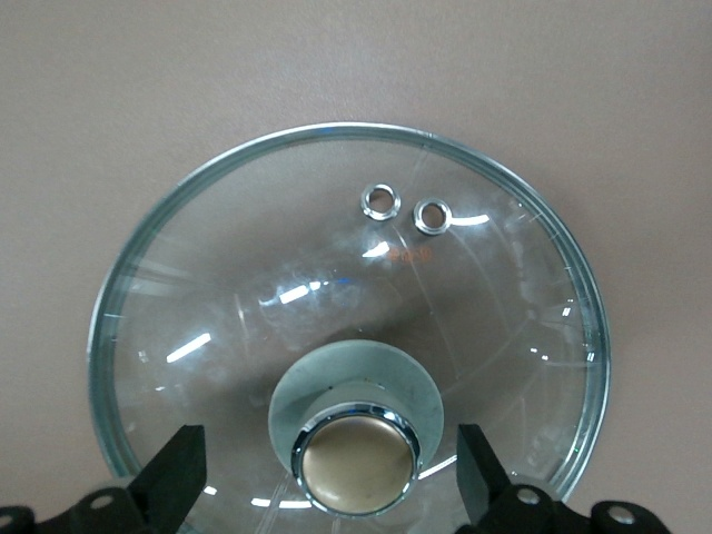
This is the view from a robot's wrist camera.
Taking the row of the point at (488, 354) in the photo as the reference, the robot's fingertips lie below it.
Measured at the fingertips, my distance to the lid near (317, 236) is 3 in.
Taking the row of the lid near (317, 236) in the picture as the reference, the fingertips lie below it.
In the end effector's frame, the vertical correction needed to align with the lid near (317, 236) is 3 in up.
